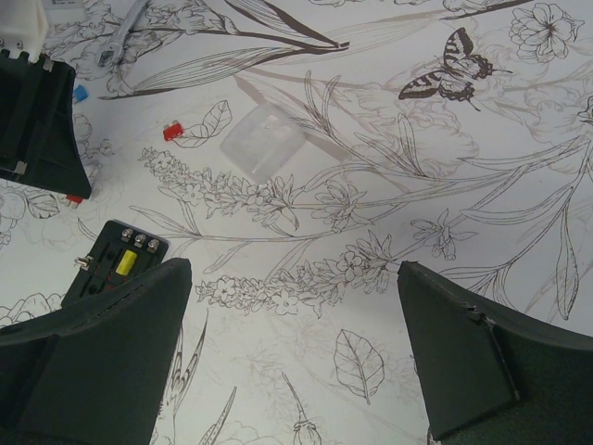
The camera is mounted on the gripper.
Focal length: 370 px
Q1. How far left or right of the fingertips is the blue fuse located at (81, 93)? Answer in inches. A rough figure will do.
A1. 9 left

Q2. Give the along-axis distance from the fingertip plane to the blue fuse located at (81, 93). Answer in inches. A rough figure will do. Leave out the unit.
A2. 11

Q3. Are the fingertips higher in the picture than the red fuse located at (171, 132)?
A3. no

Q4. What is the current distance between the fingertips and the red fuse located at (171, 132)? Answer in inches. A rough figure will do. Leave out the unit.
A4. 10

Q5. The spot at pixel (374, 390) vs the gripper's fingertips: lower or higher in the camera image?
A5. lower

